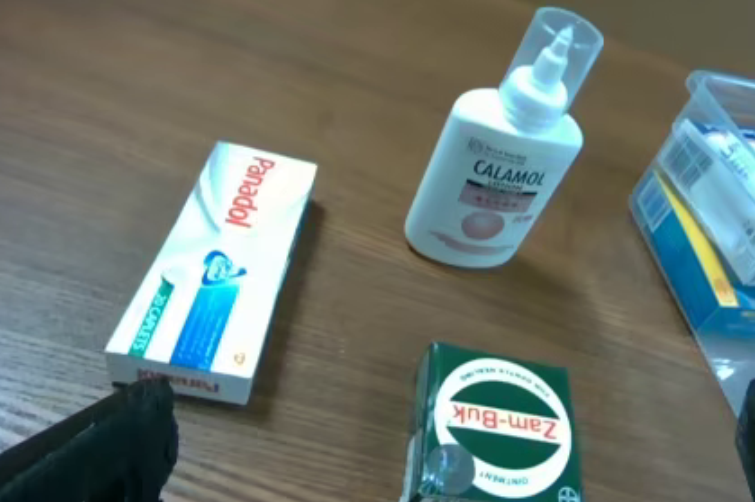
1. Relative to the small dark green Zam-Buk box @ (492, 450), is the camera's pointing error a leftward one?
Yes.
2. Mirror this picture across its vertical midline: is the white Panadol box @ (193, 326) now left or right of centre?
Right.
